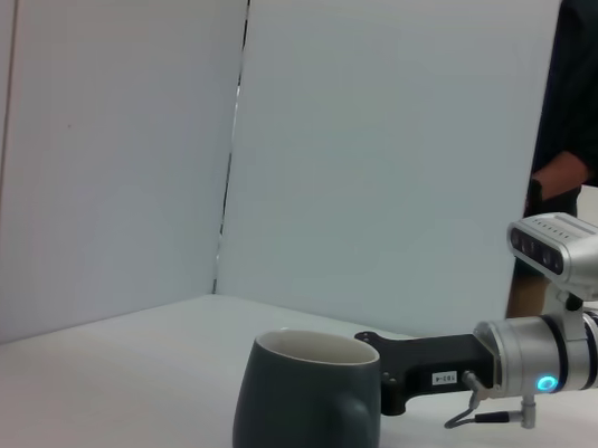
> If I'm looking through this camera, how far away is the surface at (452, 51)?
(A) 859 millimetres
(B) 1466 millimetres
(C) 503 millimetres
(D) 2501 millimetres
(A) 859 millimetres
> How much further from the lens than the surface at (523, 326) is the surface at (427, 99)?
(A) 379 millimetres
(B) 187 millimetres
(A) 379 millimetres
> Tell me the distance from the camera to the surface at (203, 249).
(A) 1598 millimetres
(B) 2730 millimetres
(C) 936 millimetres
(C) 936 millimetres
